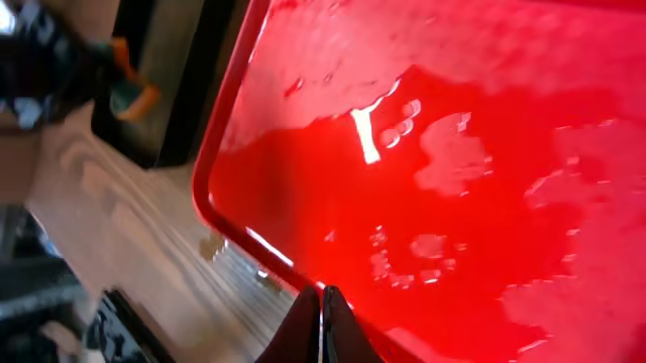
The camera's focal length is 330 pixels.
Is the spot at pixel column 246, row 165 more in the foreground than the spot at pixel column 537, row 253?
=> No
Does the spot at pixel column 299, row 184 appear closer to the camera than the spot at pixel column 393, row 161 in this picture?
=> No
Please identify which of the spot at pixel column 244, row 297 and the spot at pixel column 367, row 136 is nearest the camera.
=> The spot at pixel column 367, row 136
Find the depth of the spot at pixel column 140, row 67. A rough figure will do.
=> Approx. 479 mm
